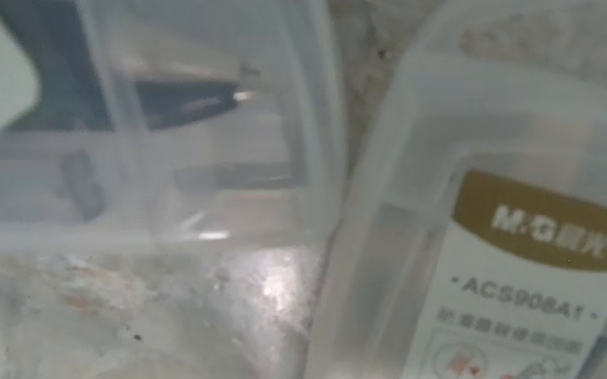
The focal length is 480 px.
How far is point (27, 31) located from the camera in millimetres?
66

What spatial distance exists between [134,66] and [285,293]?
0.043 metres

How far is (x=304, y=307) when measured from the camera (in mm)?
92

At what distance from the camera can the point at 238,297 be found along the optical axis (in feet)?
0.309

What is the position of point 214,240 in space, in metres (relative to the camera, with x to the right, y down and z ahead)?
(-0.014, 0.009, 0.088)

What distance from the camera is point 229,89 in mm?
72

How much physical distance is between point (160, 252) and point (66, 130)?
25mm

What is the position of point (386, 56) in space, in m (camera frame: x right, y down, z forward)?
(0.012, -0.018, 0.069)

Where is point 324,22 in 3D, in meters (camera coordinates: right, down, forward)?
(0.004, -0.021, 0.068)

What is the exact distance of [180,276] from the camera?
95 millimetres

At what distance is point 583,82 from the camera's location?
0.207 ft

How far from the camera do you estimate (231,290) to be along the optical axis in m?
0.094

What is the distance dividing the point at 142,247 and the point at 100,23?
0.037 meters

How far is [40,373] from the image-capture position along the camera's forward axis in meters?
0.114

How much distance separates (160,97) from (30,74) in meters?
0.014

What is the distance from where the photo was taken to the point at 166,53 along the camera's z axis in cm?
6.8
